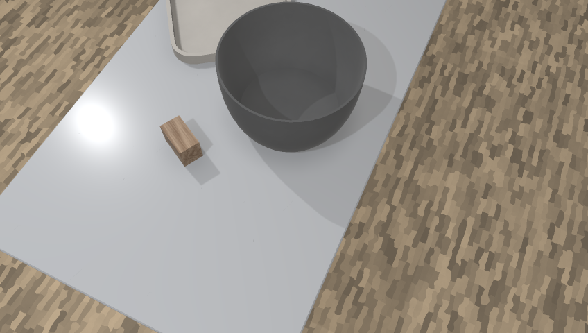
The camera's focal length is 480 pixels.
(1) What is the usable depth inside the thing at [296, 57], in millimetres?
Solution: Approx. 130 millimetres.
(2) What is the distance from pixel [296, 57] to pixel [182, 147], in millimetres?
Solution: Approx. 264 millimetres.
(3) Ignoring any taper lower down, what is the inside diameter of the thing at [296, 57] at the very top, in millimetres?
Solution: Approx. 217 millimetres.
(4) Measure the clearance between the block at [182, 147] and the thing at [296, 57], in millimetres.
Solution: Approx. 64 millimetres.
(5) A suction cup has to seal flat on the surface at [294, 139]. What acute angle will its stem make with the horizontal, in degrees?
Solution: Approx. 6°.
